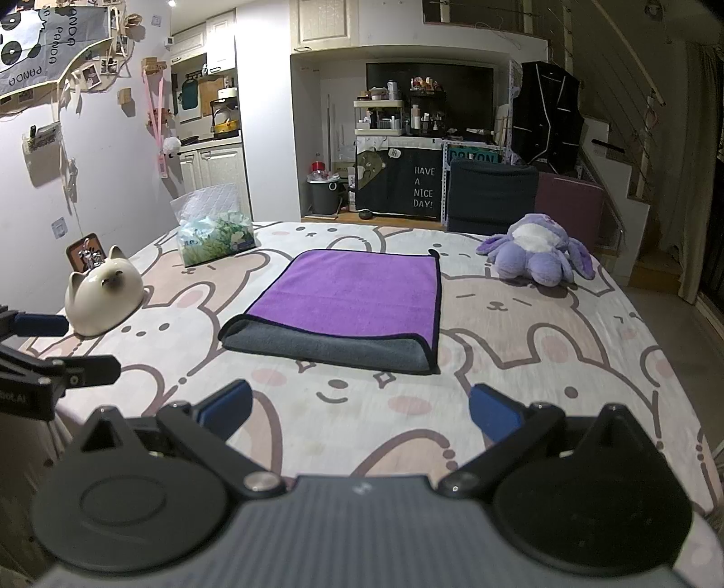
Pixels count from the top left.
Input: Quick one: the spot at (637, 382) or the spot at (454, 229), which is farther out from the camera?
Output: spot at (454, 229)
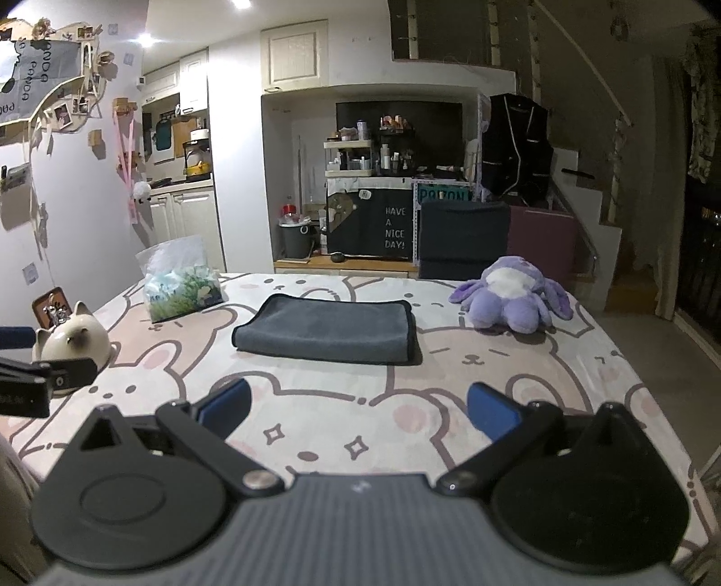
Input: Quick one: the spot at (540, 212) or the spot at (337, 192), which is farther out from the camera?
Output: spot at (337, 192)
